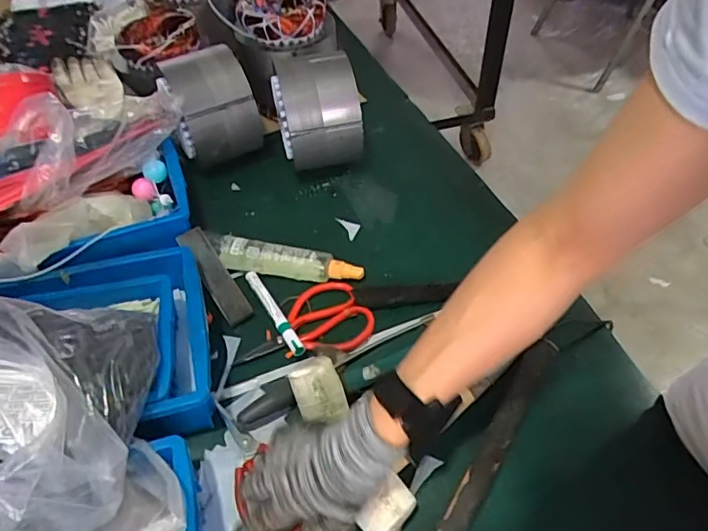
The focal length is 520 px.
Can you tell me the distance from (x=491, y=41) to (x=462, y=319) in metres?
1.39

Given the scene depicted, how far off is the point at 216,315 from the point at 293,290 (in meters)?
0.10

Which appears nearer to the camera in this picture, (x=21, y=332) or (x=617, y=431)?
(x=21, y=332)

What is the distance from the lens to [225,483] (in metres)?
0.52

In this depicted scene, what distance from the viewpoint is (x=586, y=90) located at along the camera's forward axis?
2029mm

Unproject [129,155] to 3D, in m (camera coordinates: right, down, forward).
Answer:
(-0.279, -0.137, 0.656)

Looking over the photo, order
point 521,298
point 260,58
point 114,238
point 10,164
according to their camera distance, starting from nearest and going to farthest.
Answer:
point 521,298 < point 114,238 < point 10,164 < point 260,58

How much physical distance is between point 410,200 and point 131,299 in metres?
0.38

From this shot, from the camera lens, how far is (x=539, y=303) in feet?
1.28

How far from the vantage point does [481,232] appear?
2.333ft

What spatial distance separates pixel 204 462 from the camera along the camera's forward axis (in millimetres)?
524

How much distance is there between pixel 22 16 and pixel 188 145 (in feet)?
1.66

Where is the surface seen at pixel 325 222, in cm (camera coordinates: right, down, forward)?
(-3.9, -5.9, 72.6)

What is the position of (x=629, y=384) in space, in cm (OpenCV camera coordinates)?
(30.3, 13.0, 56.7)

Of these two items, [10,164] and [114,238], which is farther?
[10,164]

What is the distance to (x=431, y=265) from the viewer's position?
69.3 centimetres

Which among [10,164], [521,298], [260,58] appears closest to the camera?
[521,298]

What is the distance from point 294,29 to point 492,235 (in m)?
0.41

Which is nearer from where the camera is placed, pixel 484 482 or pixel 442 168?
pixel 484 482

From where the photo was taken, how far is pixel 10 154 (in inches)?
26.24

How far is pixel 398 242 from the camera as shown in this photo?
706 mm

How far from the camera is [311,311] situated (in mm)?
630

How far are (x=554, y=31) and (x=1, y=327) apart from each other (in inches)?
98.40
